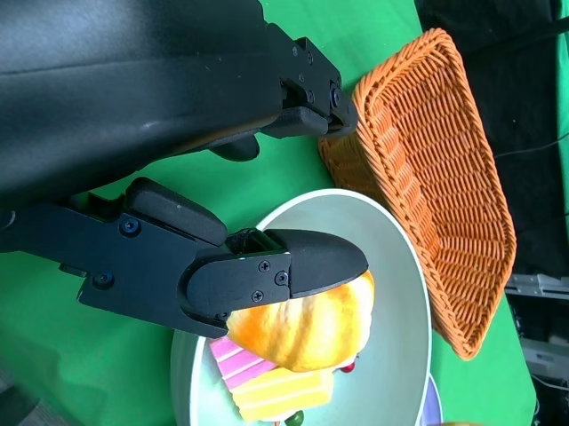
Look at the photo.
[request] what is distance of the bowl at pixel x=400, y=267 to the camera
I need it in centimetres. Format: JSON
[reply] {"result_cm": 27.4}
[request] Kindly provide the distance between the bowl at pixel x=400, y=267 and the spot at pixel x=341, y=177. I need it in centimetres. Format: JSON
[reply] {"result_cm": 10.2}
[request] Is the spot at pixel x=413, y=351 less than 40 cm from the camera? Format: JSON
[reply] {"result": true}
